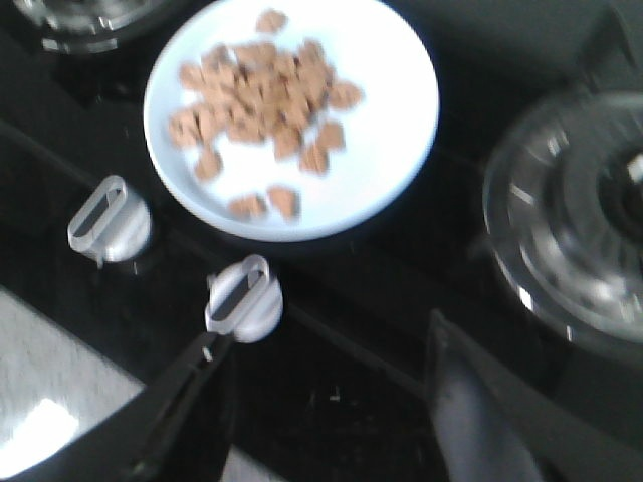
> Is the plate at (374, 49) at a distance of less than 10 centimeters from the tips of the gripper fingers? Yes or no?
no
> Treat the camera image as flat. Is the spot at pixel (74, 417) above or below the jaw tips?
below
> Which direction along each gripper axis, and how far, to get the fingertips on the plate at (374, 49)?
right: 3.3 centimeters, up: 6.7 centimeters, forward: 26.4 centimeters
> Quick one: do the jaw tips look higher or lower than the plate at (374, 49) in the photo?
lower
